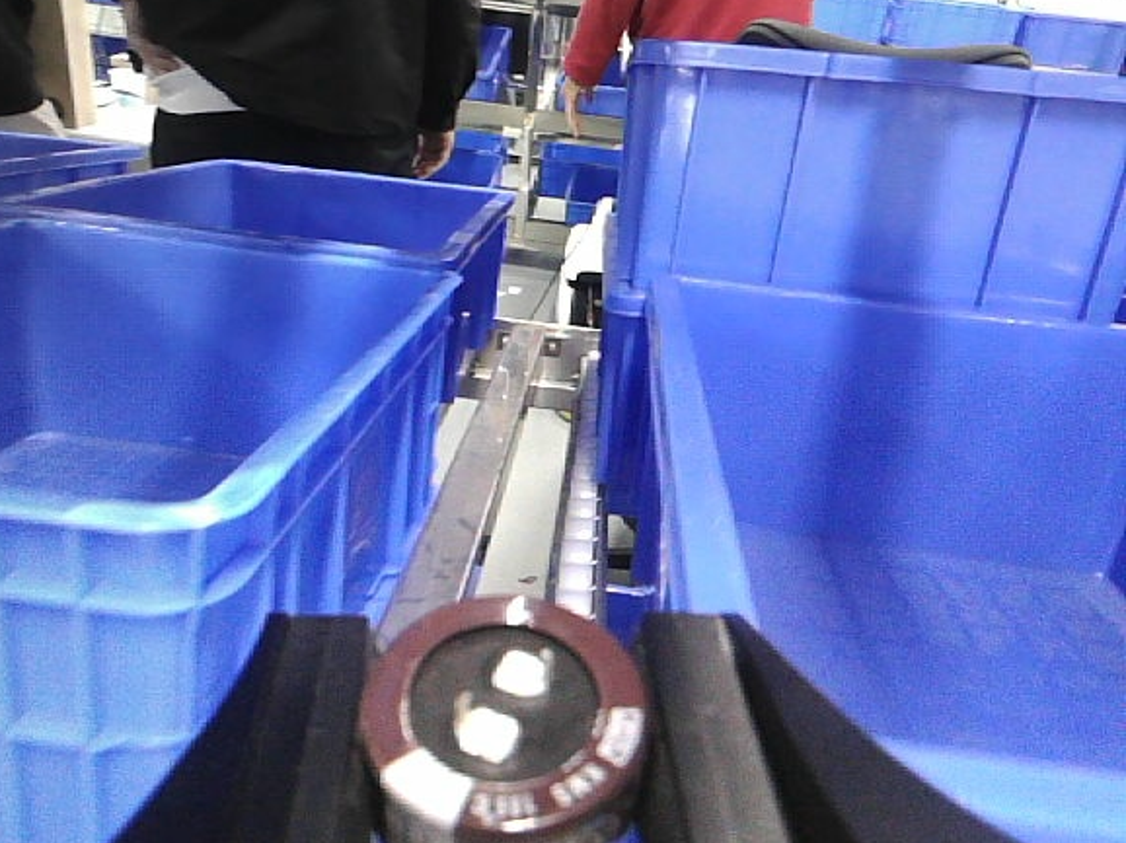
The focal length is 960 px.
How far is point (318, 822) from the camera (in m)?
0.08
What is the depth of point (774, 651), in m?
0.10
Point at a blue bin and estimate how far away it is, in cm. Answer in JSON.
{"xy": [154, 439], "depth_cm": 69.7}
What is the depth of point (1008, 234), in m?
0.59
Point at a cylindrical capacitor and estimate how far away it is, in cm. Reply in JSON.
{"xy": [505, 717], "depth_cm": 9.1}
